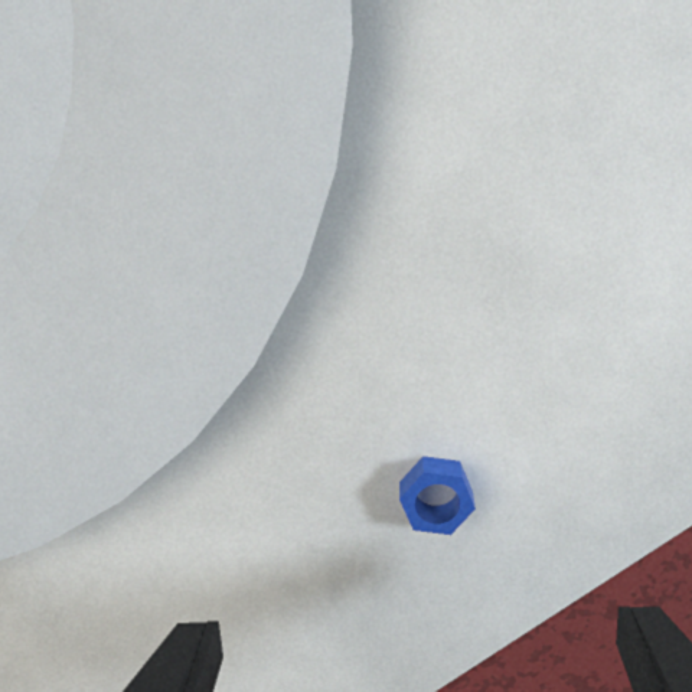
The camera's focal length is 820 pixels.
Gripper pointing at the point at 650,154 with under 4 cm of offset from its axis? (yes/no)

No.

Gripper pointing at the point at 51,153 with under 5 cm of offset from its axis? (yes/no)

No.

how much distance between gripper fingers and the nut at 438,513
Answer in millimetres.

Roughly 40 mm.

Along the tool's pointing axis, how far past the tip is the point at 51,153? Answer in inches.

Roughly 1.6 in.

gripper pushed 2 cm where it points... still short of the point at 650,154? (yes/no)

Yes.

